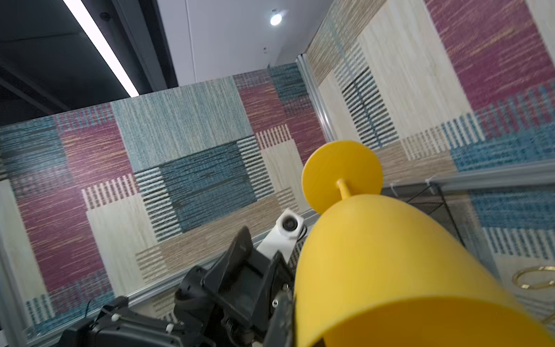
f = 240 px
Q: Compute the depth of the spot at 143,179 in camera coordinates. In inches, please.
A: 30.1 in
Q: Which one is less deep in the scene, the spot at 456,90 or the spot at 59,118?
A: The spot at 456,90
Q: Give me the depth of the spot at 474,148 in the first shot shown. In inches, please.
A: 19.3 in
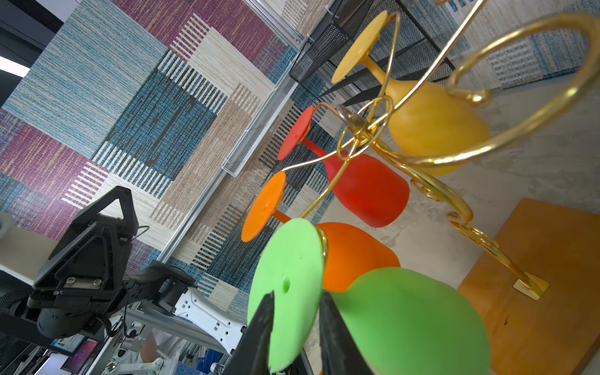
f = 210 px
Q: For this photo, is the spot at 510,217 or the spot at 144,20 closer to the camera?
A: The spot at 510,217
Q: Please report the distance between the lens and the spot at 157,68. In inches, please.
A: 25.8 in
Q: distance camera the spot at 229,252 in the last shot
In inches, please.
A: 31.3 in
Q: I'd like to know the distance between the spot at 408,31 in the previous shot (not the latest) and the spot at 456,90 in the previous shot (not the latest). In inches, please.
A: 6.6 in
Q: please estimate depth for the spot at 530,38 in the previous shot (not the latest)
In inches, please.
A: 13.9 in
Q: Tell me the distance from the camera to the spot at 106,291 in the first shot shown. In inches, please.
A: 27.7 in
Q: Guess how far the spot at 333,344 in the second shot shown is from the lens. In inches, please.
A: 2.6 in
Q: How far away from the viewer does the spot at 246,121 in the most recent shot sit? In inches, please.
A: 29.8 in
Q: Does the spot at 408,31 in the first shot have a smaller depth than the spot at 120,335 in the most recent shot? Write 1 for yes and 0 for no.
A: 1
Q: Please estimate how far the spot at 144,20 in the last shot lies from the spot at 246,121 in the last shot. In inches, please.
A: 15.4 in
